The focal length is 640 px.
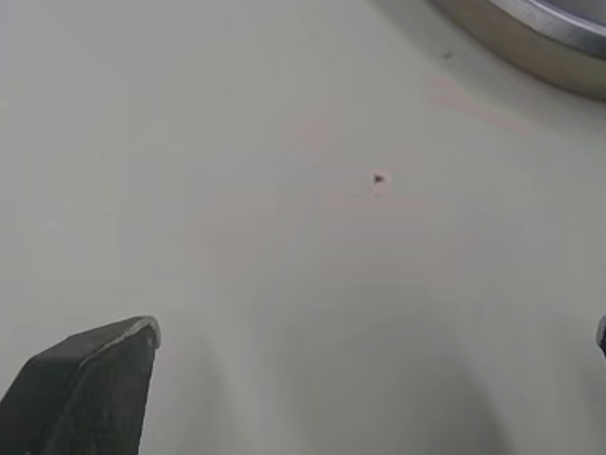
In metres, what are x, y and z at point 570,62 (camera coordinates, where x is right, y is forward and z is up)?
(0.067, 0.159, 0.041)

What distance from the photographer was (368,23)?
181mm

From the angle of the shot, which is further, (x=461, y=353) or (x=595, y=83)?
(x=595, y=83)

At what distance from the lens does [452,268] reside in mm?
139

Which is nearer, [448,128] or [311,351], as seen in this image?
[311,351]

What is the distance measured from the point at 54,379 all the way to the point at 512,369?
9.1cm

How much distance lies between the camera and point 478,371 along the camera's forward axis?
0.127 m

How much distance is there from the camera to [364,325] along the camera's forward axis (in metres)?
0.132

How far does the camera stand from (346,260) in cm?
14.0

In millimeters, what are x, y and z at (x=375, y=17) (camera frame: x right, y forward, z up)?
(21, 185, 59)

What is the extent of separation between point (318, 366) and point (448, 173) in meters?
0.056

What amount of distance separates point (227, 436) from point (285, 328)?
2.5cm

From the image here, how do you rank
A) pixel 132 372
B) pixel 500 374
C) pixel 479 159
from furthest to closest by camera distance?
1. pixel 479 159
2. pixel 500 374
3. pixel 132 372

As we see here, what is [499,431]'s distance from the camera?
0.396ft

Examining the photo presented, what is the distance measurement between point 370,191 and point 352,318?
1.26 inches

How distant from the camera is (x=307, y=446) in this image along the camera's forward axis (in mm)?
119

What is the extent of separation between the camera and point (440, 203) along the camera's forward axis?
147 mm

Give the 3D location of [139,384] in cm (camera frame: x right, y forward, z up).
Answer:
(-2.4, 9.2, -2.3)

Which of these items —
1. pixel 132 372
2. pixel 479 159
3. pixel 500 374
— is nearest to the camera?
pixel 132 372

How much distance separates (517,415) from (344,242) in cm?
5.1

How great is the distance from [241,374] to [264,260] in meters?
0.026

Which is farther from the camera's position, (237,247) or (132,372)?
(237,247)

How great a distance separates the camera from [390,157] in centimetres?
15.3
